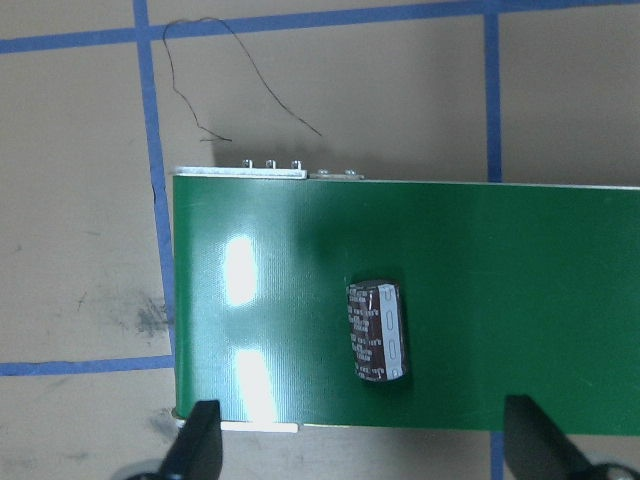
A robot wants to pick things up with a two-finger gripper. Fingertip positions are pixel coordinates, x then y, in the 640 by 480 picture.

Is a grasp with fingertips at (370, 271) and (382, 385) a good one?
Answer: Yes

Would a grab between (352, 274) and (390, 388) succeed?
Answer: Yes

